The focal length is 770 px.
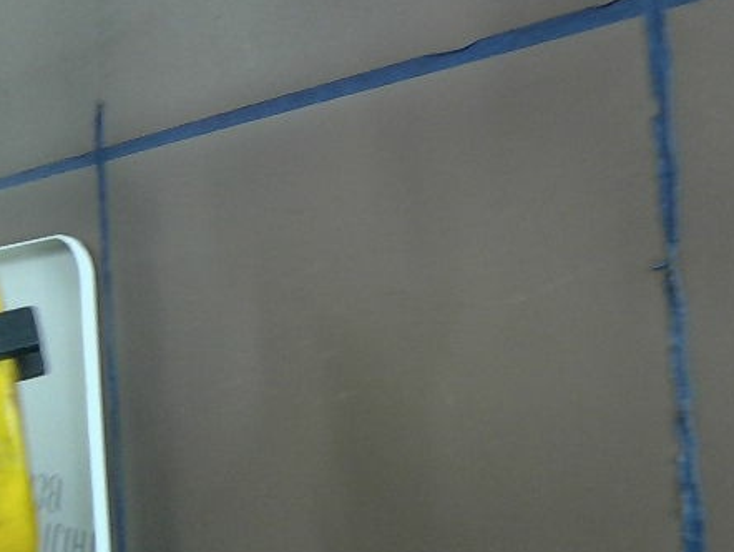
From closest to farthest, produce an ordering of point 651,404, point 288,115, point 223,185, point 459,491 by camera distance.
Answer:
point 651,404, point 459,491, point 288,115, point 223,185

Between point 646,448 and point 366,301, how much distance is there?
0.534ft

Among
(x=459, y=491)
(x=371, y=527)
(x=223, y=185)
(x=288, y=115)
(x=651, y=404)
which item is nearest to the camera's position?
(x=651, y=404)

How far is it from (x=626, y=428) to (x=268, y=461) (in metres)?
0.225

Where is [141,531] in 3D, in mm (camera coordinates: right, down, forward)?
(-157, 178, 547)

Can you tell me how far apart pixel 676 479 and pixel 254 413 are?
0.252 meters

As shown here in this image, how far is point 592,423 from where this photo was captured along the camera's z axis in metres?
0.341

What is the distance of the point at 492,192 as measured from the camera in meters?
0.368

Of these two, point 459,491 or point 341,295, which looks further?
point 341,295

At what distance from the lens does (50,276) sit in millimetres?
608

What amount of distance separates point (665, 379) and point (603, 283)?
48 millimetres

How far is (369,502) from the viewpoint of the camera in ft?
1.383

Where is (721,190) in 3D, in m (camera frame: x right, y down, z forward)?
(0.143, -0.035, 0.304)

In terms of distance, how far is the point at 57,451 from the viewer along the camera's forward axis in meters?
0.609

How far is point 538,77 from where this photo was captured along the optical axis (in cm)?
35.0

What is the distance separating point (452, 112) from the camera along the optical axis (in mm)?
380

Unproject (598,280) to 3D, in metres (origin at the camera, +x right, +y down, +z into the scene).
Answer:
(0.103, 0.002, 0.337)

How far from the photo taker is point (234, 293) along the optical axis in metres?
0.482

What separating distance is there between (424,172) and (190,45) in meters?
0.206

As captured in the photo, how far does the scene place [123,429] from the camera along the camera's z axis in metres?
0.558

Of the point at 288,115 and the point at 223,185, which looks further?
the point at 223,185

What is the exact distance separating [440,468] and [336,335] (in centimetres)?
9.4
